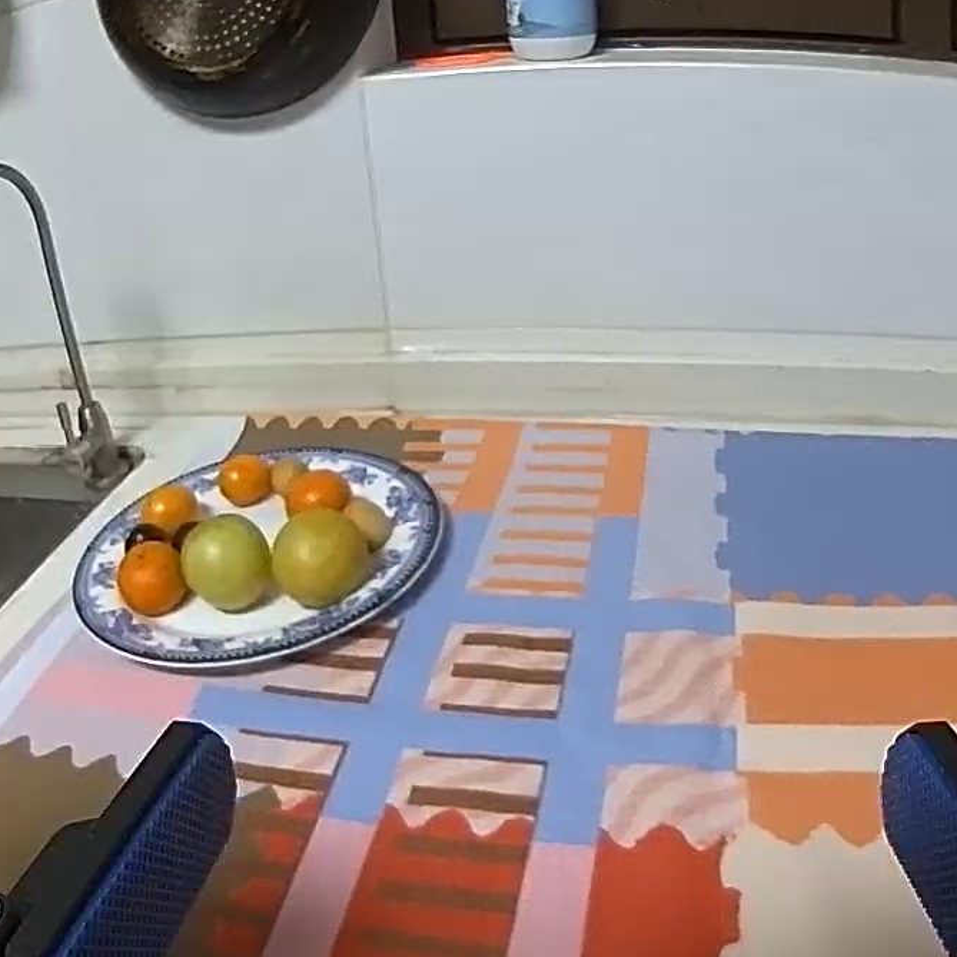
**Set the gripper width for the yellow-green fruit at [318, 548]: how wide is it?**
4.9 cm

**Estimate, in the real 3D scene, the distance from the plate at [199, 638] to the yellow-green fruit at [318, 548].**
7.8 cm

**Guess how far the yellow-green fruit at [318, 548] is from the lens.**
42.3 cm

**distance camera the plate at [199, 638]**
41.3 cm

